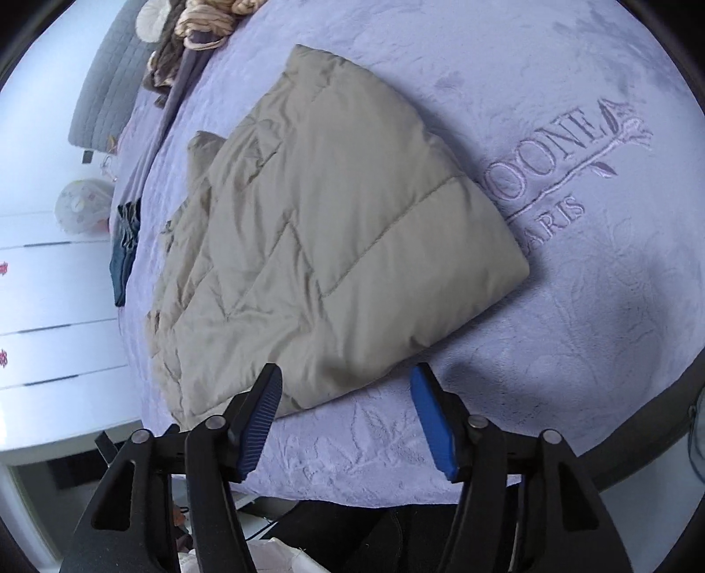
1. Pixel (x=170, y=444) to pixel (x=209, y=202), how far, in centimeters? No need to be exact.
Roughly 24 cm
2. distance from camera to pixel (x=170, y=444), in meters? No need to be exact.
Roughly 0.07 m
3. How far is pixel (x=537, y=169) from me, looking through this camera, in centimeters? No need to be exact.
Roughly 12 cm
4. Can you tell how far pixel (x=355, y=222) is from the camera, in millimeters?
Roughly 143 mm
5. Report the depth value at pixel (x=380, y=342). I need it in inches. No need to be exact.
Roughly 5 in
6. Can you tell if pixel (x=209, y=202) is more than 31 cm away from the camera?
Nope
